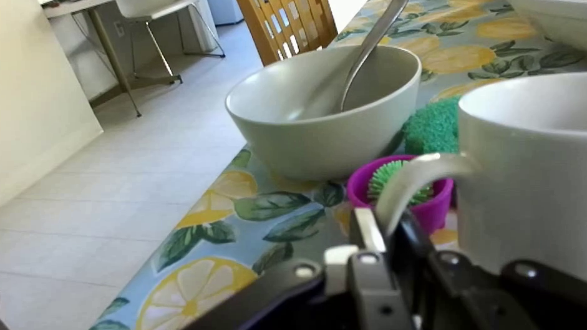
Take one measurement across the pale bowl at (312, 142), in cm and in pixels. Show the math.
True size ≈ 12.4 cm
Edges: (234, 121), (416, 106)
Apparent size = √((416 - 234)² + (121 - 106)²) = 183 px
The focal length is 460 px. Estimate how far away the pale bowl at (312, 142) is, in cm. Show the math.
Distance from the camera = focal length · true size / apparent size = 460 · 12.4 / 183 = 31.2 cm
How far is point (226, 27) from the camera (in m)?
4.53
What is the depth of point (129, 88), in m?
3.19
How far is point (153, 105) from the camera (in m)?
3.01
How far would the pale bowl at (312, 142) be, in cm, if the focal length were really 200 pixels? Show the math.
Distance from the camera = focal length · true size / apparent size = 200 · 12.4 / 183 = 13.6 cm
